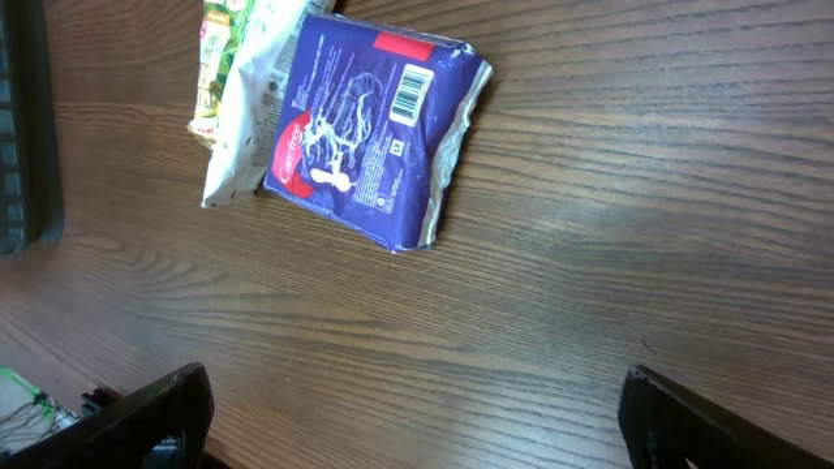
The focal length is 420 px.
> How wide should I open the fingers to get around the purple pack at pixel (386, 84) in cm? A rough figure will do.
roughly 12cm
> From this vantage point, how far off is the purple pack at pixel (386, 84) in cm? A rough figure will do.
roughly 25cm
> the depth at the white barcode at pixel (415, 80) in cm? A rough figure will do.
roughly 24cm
